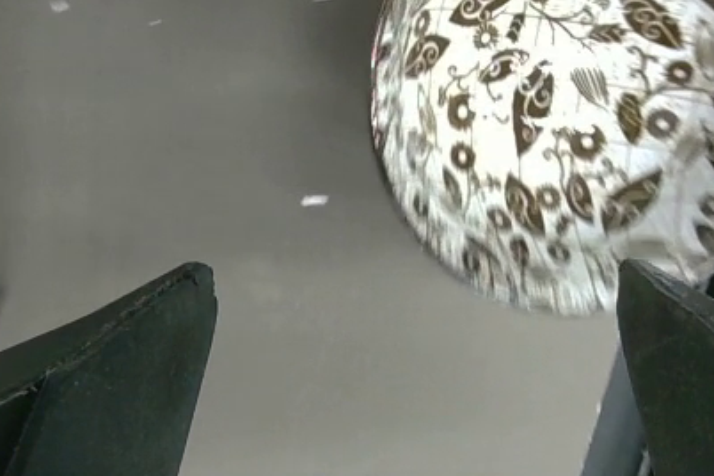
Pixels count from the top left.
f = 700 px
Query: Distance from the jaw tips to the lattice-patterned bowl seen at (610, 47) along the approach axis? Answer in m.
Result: approx. 0.082 m
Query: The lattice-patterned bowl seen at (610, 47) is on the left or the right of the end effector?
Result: right
